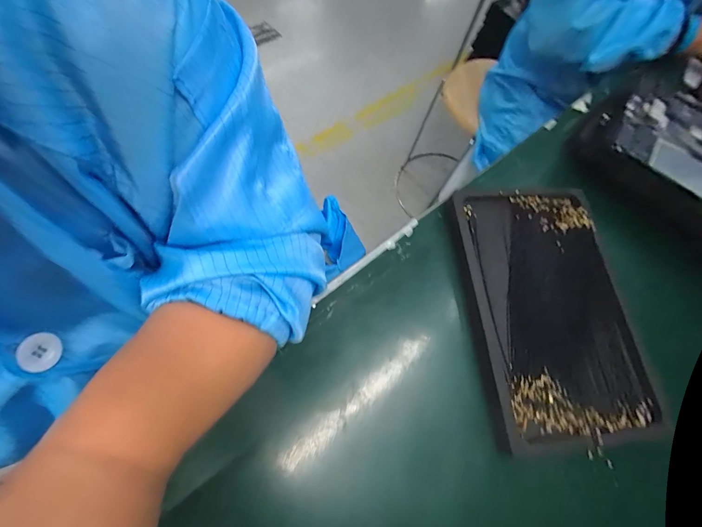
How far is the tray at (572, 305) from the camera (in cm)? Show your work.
Opposite edges: (523, 188), (582, 449)
Actual size ≈ 25.8 cm
Size in pixels = √((582 - 523)² + (449 - 188)²) = 268 px
Focal length ≈ 310 px
Depth = focal length · actual size / size in pixels = 310 · 25.8 / 268 = 29.8 cm
